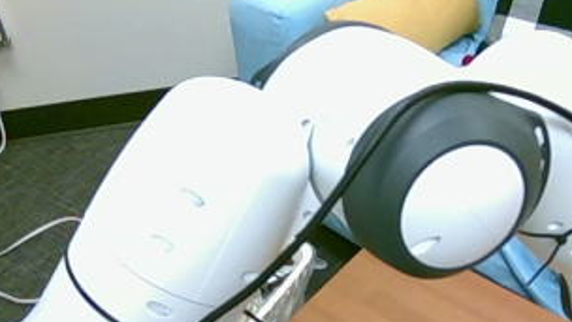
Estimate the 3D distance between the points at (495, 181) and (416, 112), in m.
0.053
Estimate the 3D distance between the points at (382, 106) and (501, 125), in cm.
6.2
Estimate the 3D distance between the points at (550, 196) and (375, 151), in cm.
15.6
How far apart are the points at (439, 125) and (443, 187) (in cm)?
3.0
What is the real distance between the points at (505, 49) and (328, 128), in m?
0.133
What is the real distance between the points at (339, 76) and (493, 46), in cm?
11.5
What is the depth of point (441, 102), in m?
0.378
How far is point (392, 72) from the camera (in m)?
0.407
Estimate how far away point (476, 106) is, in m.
0.384
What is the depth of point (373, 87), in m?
0.402
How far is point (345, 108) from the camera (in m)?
0.407
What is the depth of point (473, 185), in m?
0.372
